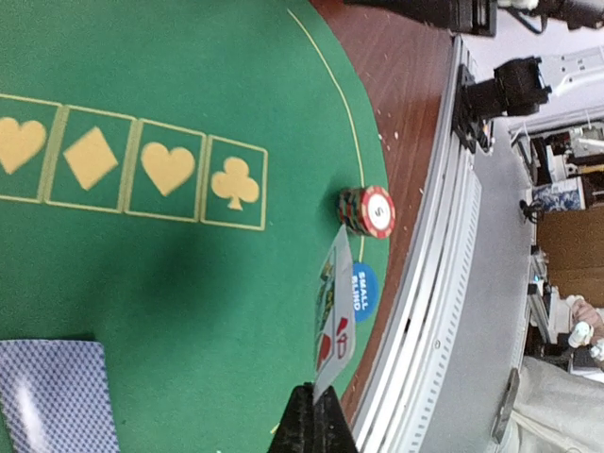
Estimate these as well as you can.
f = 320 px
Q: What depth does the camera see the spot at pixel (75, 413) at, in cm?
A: ~11.6 cm
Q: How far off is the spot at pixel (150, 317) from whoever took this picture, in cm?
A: ~15.3 cm
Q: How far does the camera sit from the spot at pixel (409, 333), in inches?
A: ~12.1 in
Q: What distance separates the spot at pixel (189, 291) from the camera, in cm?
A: ~17.0 cm
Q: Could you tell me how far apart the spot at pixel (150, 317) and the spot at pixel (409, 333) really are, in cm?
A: ~24.9 cm
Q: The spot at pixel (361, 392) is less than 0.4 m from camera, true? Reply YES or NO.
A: YES
